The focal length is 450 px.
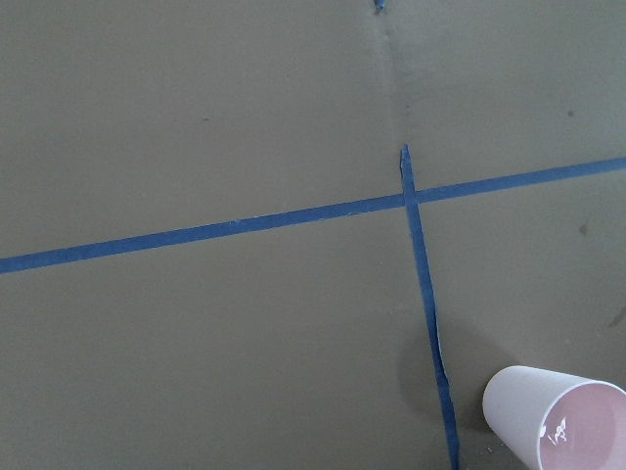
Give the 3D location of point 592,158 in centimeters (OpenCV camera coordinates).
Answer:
(23.3, -6.7, 38.0)

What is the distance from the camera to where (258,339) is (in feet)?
1.081

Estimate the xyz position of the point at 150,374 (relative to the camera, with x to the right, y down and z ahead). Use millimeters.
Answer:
(-114, 95, 317)

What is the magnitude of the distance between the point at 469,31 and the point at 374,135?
0.392 ft

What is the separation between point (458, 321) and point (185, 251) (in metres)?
0.213

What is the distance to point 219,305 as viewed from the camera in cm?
32.6

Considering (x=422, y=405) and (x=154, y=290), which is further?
(x=422, y=405)

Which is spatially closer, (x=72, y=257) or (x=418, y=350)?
(x=72, y=257)

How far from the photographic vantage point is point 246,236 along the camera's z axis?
0.331m

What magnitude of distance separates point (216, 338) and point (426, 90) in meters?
0.248

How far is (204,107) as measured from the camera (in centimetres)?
33.0

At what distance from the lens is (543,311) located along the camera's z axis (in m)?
0.366

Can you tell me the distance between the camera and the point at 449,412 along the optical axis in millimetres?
350

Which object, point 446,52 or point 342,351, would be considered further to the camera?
point 446,52

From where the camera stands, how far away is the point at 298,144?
34.0cm

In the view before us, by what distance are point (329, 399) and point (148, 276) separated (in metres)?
0.158

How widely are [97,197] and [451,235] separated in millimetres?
263

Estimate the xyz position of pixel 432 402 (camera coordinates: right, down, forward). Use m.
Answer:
(0.091, 0.126, 0.348)

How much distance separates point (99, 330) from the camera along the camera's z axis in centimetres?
31.3

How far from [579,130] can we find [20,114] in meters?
0.428

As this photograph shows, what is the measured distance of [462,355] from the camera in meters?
0.353
